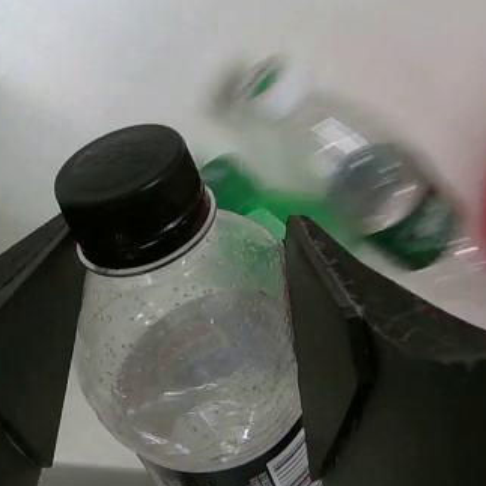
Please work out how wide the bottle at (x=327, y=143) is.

5.2 centimeters

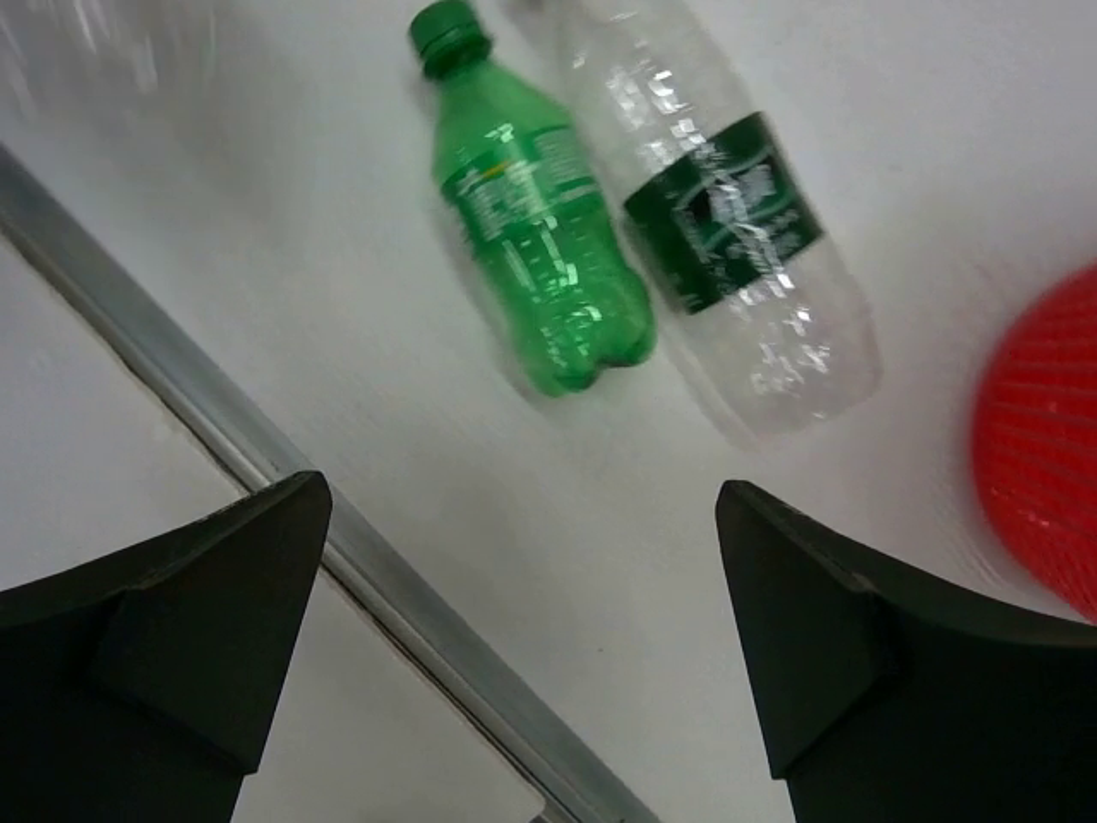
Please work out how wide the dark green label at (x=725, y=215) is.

5.7 centimeters

